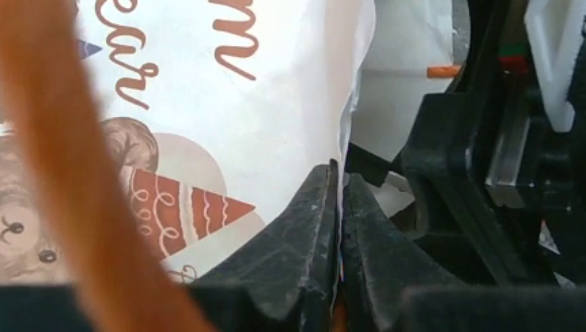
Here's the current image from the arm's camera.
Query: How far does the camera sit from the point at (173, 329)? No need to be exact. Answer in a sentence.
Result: Seen from the camera, the point at (173, 329) lies at a depth of 35 millimetres.
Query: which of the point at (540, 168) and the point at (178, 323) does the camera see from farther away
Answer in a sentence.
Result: Of the point at (540, 168) and the point at (178, 323), the camera is farther from the point at (540, 168).
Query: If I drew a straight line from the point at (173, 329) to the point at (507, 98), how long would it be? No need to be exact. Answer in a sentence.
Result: As the crow flies, the point at (173, 329) to the point at (507, 98) is 113 millimetres.
